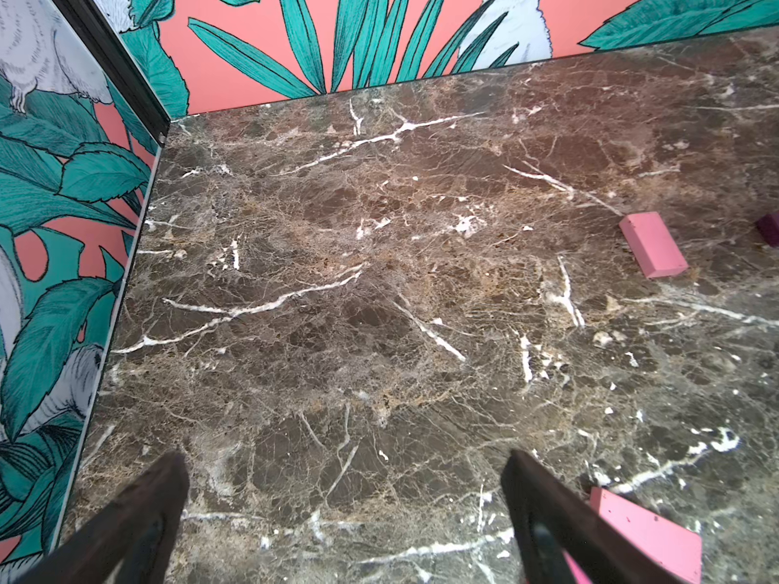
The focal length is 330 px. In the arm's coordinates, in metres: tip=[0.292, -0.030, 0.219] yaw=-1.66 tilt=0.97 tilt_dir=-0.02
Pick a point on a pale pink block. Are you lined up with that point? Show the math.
Pale pink block: at (658, 254)
Where the gripper would land if it went straight down: (371, 472)
Offset right in the image ≈ 0.278 m
Offset up in the image ≈ 0.166 m
Image right, in the arm's axes = (cos(yaw), sin(yaw)) = (cos(-1.66), sin(-1.66)) = (-0.089, -0.996)
Image up, in the arm's axes = (-sin(yaw), cos(yaw)) = (0.996, -0.089)
Move = offset right × image right + offset up × image up = 0.278 × (-0.089, -0.996) + 0.166 × (0.996, -0.089) = (0.141, -0.292) m
New position = tip + move = (0.292, -0.030) + (0.141, -0.292) = (0.433, -0.322) m
Length of the move = √(0.141² + (-0.292)²) = 0.324 m
Lined up (within 0.02 m)? 0.324 ≥ 0.02, so no
